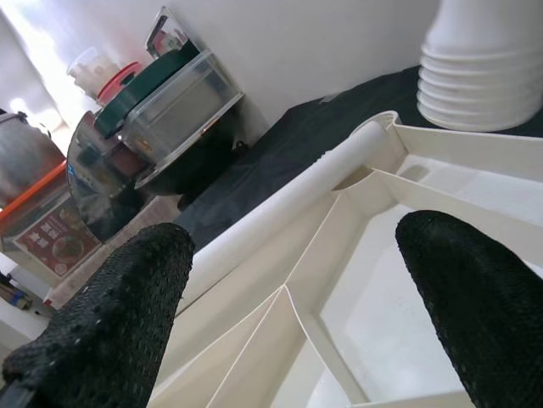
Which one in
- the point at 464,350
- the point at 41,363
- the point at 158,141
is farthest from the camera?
the point at 158,141

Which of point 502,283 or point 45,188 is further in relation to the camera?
point 45,188

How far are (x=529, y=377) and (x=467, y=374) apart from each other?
0.052ft

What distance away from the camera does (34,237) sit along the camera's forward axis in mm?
1036

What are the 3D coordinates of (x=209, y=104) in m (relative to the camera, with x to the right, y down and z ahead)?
(-0.170, -0.261, 0.893)

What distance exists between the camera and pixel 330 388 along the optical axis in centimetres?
19.9

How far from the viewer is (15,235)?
3.346 feet

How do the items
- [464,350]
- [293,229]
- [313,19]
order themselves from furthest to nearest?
[313,19], [293,229], [464,350]

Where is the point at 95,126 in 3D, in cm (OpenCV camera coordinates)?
(-46.8, -20.2, 88.5)

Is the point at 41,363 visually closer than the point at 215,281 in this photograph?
Yes

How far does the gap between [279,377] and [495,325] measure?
0.627 ft

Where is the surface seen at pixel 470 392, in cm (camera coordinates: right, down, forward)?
(4.2, 4.1, 7.3)

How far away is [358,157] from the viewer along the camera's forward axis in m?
0.291

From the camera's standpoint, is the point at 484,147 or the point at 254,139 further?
the point at 254,139

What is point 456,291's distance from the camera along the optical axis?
7.6 centimetres

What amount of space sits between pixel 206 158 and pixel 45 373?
2.907 ft

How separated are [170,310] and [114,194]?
115.9 cm

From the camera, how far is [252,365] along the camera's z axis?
0.217 m

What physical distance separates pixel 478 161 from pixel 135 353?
0.259 meters

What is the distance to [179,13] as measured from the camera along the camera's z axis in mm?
838

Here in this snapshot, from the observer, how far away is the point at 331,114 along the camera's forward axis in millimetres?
590

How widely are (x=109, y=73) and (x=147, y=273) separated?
1.484 meters

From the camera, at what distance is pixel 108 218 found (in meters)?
1.103
